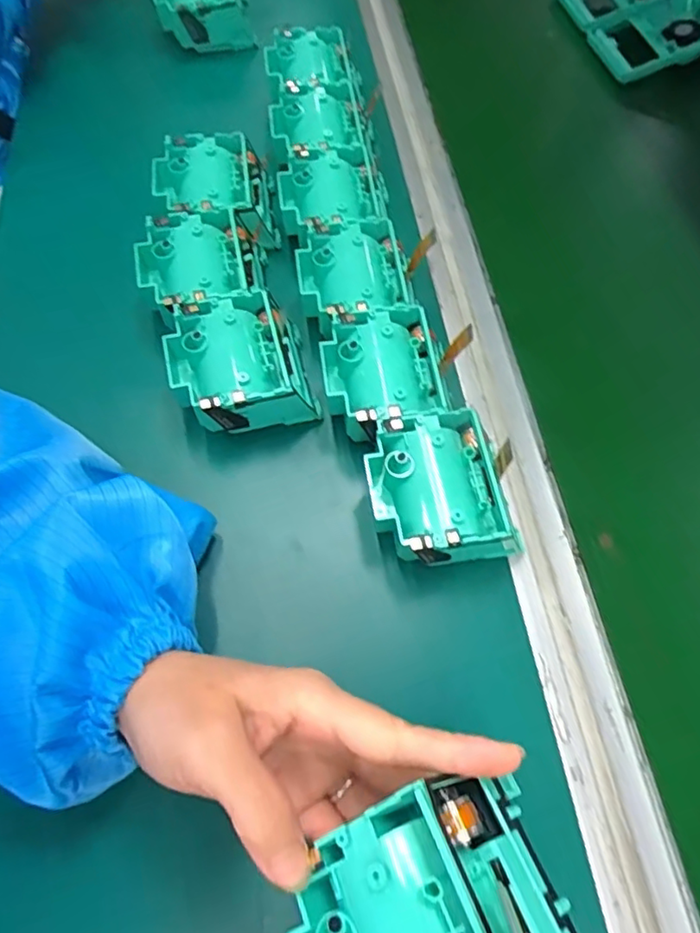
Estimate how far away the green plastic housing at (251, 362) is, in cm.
35.4
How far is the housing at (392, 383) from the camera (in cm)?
35.0
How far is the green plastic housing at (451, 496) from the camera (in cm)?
32.0
